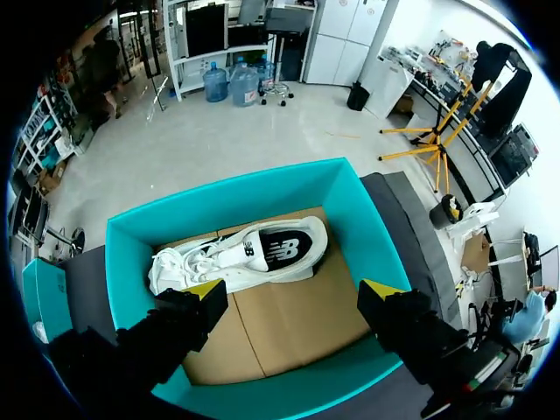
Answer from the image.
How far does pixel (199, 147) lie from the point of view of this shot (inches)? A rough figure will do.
54 inches

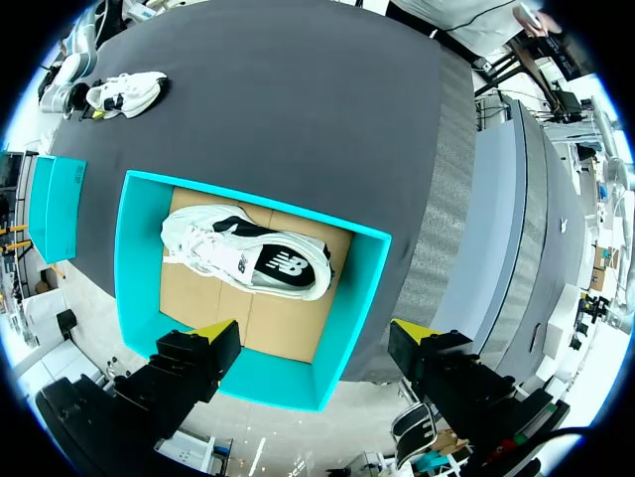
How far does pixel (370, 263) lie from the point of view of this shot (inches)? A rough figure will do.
10 inches

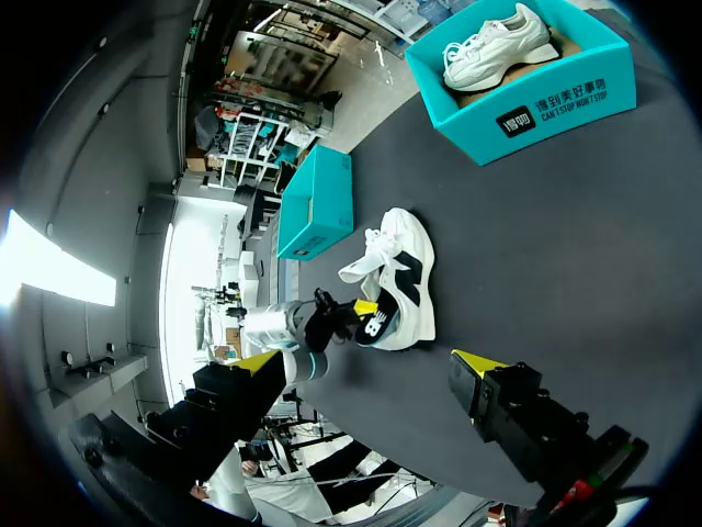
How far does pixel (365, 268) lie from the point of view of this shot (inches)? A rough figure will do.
15 inches

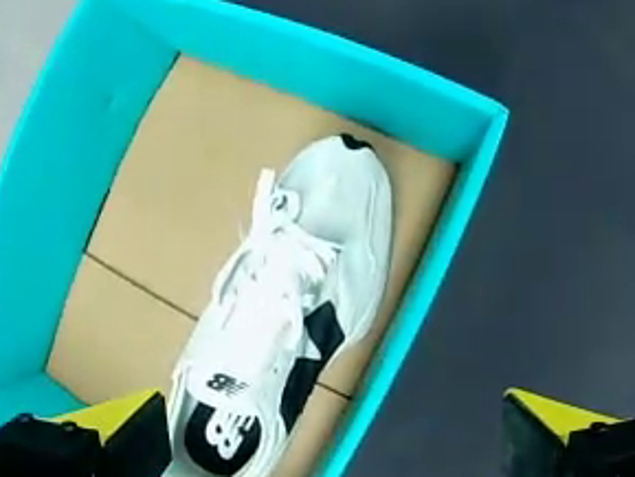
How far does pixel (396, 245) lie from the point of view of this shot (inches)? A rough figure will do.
14 inches

